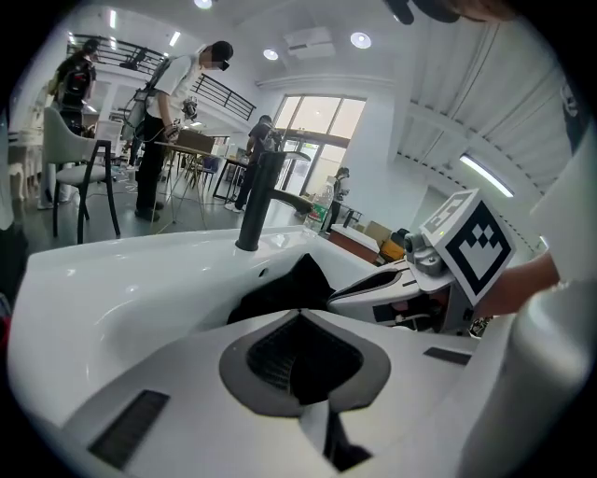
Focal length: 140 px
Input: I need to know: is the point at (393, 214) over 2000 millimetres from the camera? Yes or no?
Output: yes
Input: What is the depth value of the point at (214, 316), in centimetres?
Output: 17.1 centimetres
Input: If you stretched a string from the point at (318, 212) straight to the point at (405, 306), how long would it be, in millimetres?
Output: 402 millimetres
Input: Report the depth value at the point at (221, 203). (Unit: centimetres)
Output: 204.9 centimetres
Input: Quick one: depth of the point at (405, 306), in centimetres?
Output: 10.1 centimetres
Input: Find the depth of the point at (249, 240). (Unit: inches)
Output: 9.9 inches
